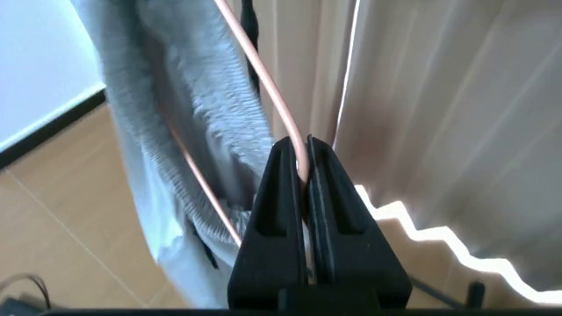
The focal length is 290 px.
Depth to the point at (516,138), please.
670 mm
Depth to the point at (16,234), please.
1124 mm
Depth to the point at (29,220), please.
1157 mm
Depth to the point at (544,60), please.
535 mm
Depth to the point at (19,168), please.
1313 mm
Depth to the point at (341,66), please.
752 mm
